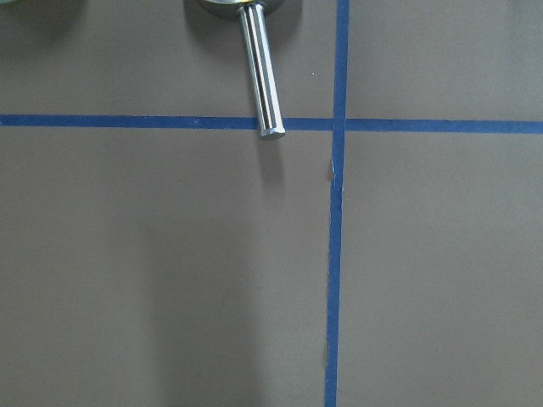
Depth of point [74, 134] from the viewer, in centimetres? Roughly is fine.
That's 33 cm.
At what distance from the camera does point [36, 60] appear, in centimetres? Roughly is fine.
I'd say 33 cm.
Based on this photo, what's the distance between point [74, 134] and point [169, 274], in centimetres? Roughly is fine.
roughly 14 cm
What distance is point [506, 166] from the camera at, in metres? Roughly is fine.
About 0.32 m.
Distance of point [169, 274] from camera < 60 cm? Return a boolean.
true
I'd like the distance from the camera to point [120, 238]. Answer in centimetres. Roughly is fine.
Roughly 33 cm.
